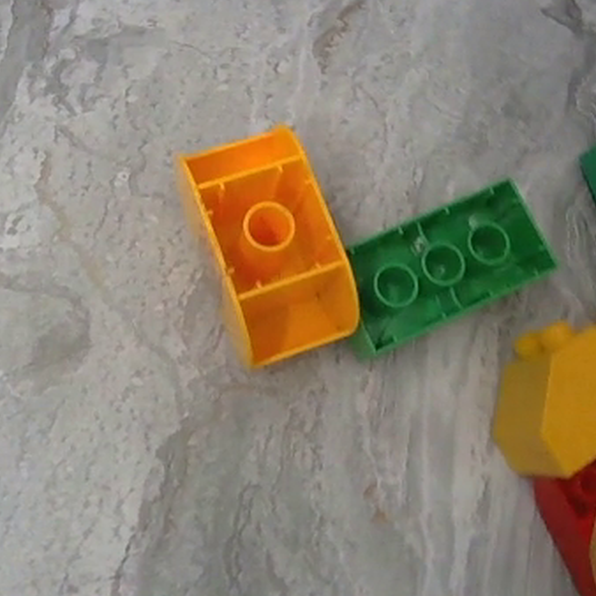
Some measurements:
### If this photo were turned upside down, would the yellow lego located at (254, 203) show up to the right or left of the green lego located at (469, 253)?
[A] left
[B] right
B

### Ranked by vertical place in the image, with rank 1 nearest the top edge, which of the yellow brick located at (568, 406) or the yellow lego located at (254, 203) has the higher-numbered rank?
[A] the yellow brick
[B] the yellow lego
A

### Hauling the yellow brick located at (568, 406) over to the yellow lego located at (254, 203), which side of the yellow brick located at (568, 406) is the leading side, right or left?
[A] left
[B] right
A

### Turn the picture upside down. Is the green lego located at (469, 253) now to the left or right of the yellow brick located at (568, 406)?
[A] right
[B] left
A

